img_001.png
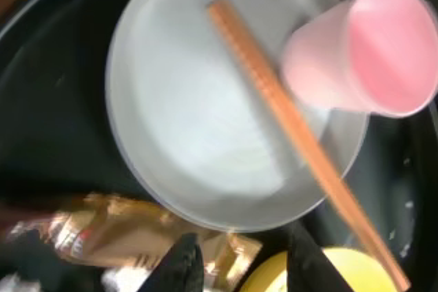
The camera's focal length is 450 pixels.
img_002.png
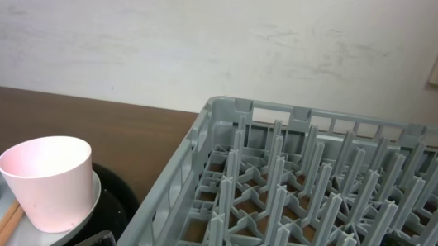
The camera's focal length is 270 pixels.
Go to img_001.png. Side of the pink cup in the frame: right.
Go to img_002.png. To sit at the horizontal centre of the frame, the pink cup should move right.
